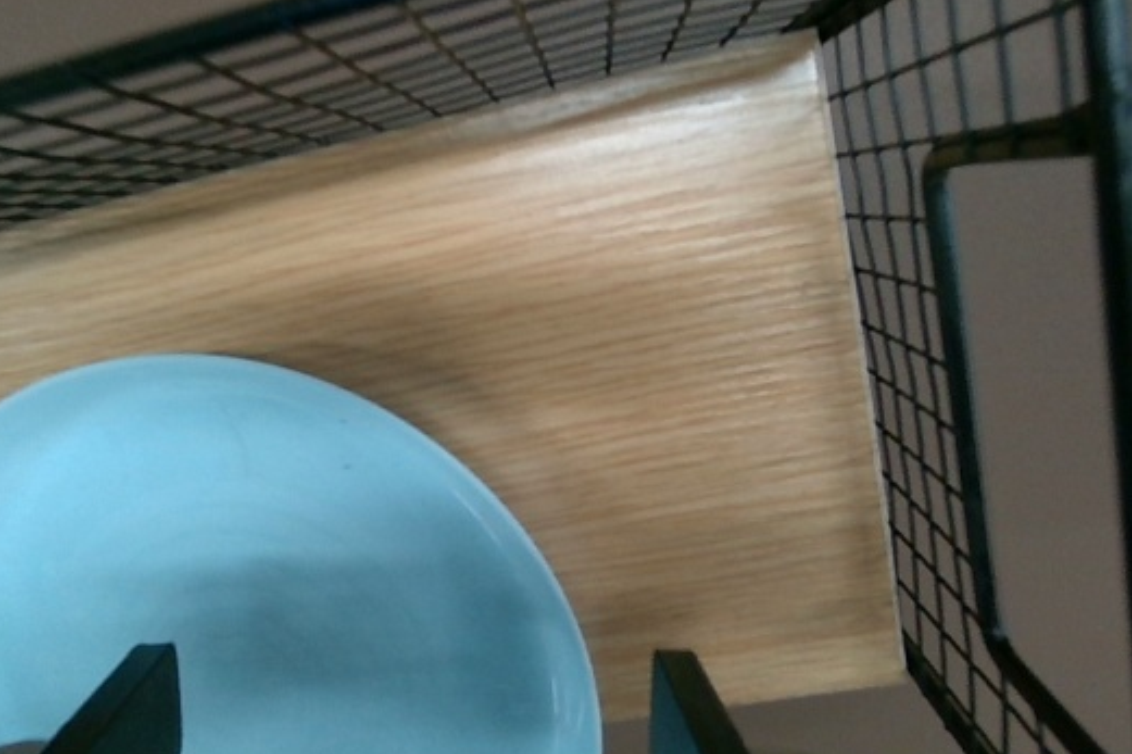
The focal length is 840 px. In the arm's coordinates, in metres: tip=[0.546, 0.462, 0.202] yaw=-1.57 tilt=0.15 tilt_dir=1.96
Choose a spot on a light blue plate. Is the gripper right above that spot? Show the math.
Light blue plate: pixel (394, 711)
Where the gripper would land: (454, 591)
Error right in the image ≈ -0.016 m
Error up in the image ≈ -0.034 m
Image right, in the arm's axes = (cos(yaw), sin(yaw)) = (cos(-1.57), sin(-1.57)) = (0.001, -1.000)
Image up, in the arm's axes = (-sin(yaw), cos(yaw)) = (1.000, 0.001)
Move = error right × image right + error up × image up = -0.016 × (0.001, -1.000) + (-0.034) × (1.000, 0.001) = (-0.034, 0.016) m
Goal = tip + move = (0.546, 0.462) + (-0.034, 0.016) = (0.512, 0.478) m
Length of the move = √((-0.034)² + 0.016²) = 0.038 m
Lined up (within 0.02 m)? 0.038 ≥ 0.02, so no
